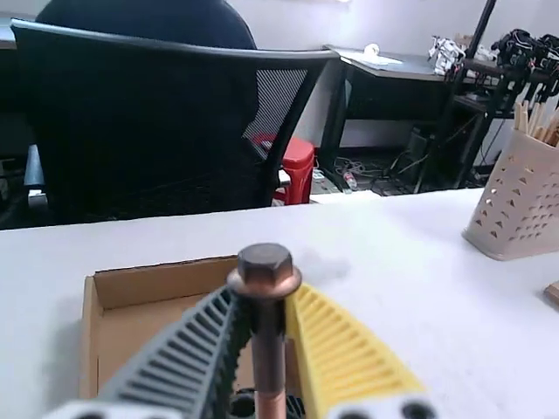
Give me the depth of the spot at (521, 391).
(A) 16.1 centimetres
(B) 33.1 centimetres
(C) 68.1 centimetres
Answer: B
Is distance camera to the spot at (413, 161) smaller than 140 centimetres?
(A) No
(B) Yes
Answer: A
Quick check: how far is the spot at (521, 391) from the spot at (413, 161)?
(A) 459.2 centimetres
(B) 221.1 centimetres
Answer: B
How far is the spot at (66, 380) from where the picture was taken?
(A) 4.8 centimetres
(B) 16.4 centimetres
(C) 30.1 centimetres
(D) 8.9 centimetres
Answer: C
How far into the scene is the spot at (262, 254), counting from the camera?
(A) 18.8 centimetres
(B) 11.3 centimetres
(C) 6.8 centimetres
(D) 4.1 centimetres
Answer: B
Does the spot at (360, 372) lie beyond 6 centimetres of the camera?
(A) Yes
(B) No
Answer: A
